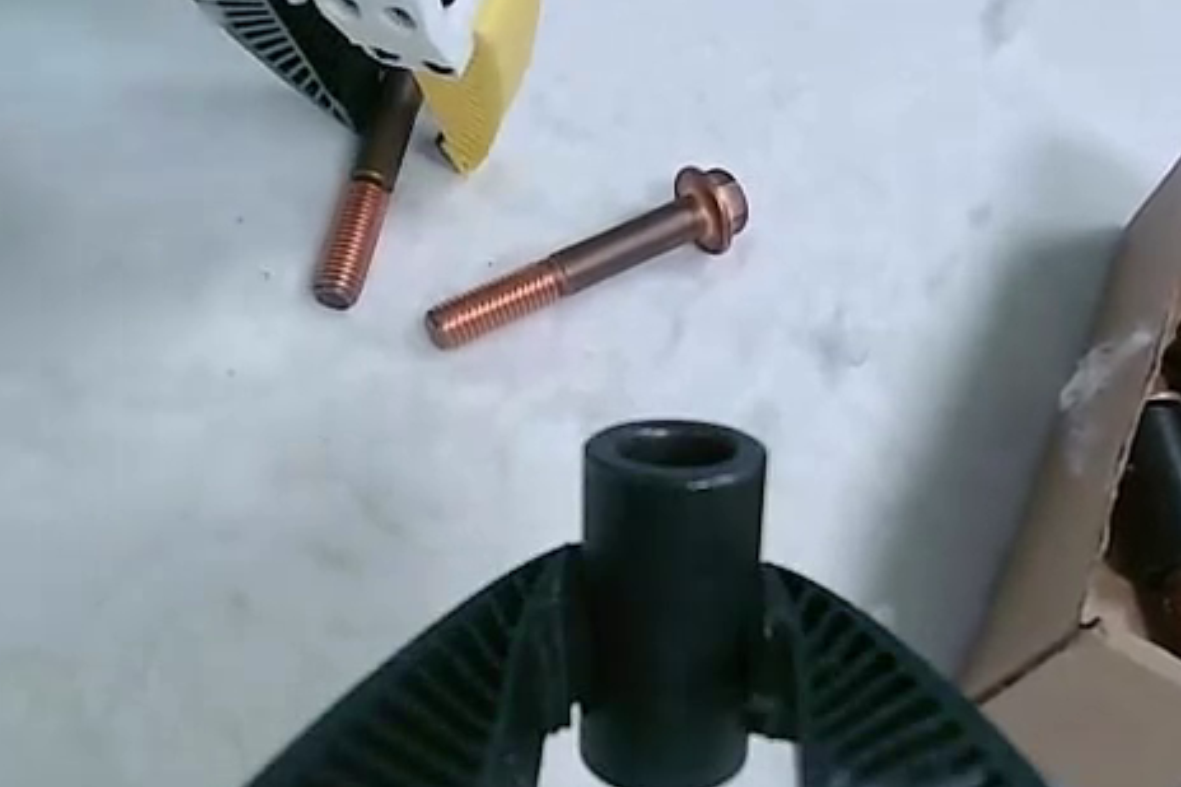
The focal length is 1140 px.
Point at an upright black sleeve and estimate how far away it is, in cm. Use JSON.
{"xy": [673, 525], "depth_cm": 12.4}
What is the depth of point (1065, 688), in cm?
18.7
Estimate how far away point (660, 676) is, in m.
0.130
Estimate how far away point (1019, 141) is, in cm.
30.1
